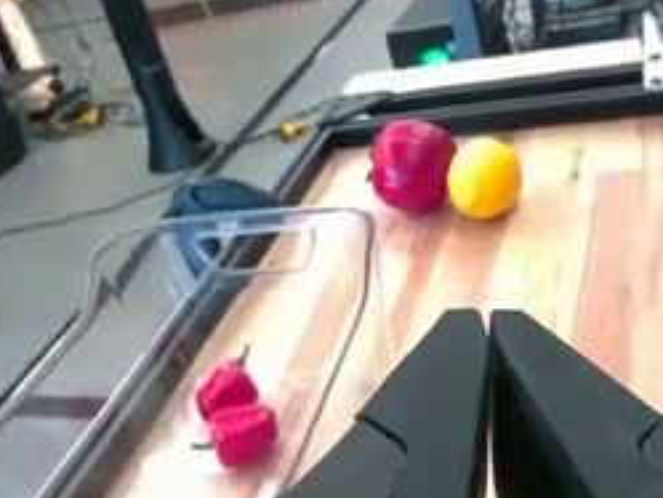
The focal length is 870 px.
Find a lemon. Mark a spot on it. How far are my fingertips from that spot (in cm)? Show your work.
Where the fingertips would meet: pixel (493, 355), depth ≈ 11.0 cm
Lemon: pixel (488, 161), depth ≈ 60.6 cm
Forward = object depth - fingertip depth = 60.6 - 11.0 = 49.6 cm
Right of the fingertips ≈ 4.3 cm
Down from the fingertips ≈ -4.9 cm
Total distance = √(forward² + right² + down²) = √(49.6² + 4.3² + (-4.9)²) = 50.0 cm
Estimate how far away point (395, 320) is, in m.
0.536
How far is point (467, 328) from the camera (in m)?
0.098
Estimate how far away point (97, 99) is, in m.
3.890
